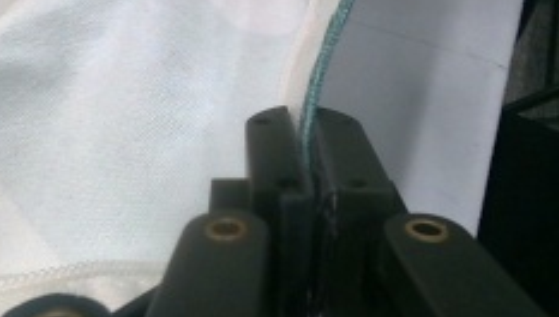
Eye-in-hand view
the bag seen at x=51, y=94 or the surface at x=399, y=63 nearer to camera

the bag seen at x=51, y=94

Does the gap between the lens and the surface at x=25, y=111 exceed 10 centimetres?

yes

